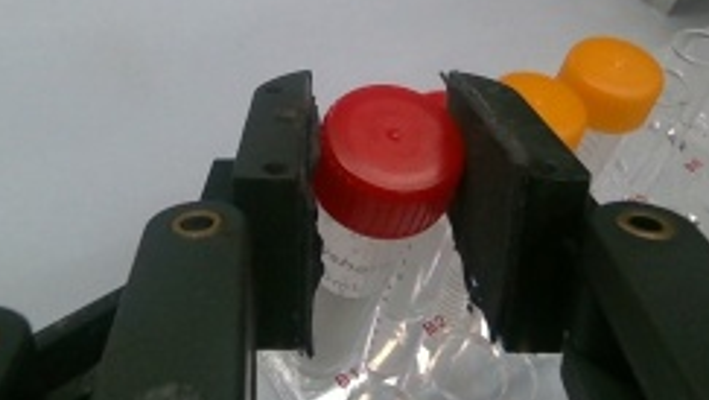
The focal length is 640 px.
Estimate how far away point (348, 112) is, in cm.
10.6
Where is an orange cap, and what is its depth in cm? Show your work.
Location: (549, 94)
Opposite edges: (523, 73), (582, 129)
Span in the image = sqrt((582 - 523)^2 + (129 - 73)^2) = 81 px
Actual span: about 1.7 cm
Distance from the camera = focal length * actual span / span in the image = 640 * 1.7 / 81 = 13.4 cm
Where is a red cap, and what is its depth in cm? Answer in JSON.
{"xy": [389, 138], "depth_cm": 10.1}
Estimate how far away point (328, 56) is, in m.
0.316
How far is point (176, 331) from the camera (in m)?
0.057
